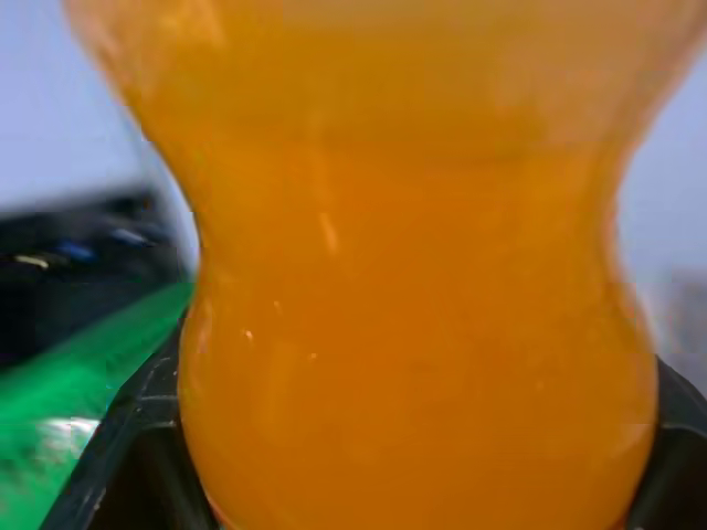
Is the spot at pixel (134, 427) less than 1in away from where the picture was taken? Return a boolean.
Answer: False
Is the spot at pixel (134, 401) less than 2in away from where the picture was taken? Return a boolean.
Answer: False
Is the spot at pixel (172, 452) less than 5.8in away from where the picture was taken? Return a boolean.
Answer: True
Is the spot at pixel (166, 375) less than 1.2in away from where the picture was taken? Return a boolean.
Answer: False
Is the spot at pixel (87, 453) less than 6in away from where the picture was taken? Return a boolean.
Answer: True
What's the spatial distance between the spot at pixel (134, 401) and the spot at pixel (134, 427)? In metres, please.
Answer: 0.005m
